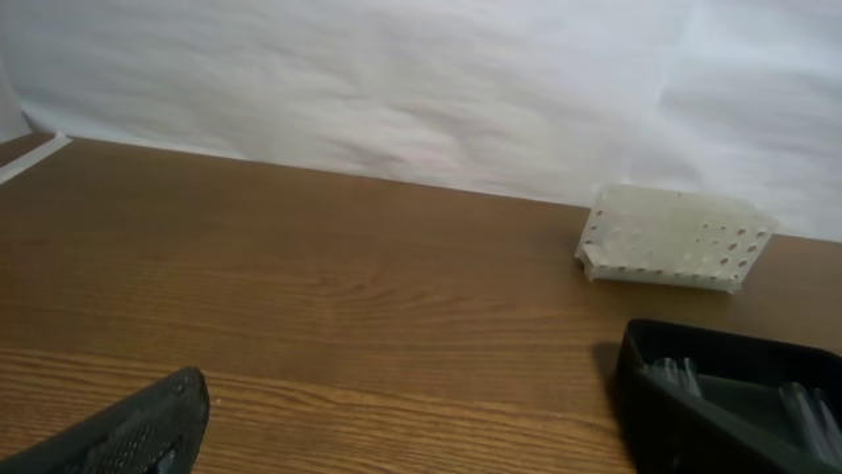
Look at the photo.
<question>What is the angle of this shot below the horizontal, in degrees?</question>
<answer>Approximately 31°.</answer>
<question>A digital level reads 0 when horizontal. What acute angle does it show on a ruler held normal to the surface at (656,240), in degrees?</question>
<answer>Approximately 1°.</answer>
